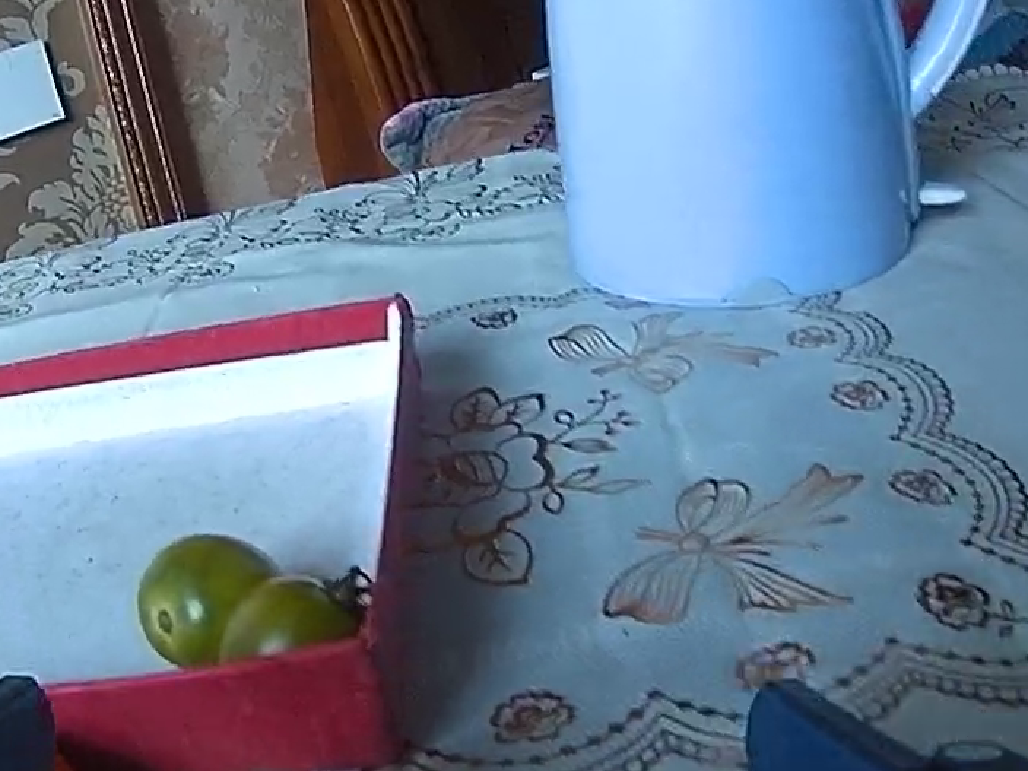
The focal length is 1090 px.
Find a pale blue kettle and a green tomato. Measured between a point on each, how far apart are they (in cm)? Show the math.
Pale blue kettle: pixel (736, 81), depth ~ 37.6 cm
Green tomato: pixel (200, 576), depth ~ 24.1 cm
Difference across the image ~ 23.3 cm
Depth difference = 37.6 - 24.1 = 13.5 cm
Straight-line distance = sqrt(difference across the image**2 + depth difference**2) = sqrt(23.3**2 + 13.5**2) = 26.9 cm
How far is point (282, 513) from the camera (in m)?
0.32
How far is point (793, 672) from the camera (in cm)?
21.4
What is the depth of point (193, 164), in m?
1.25
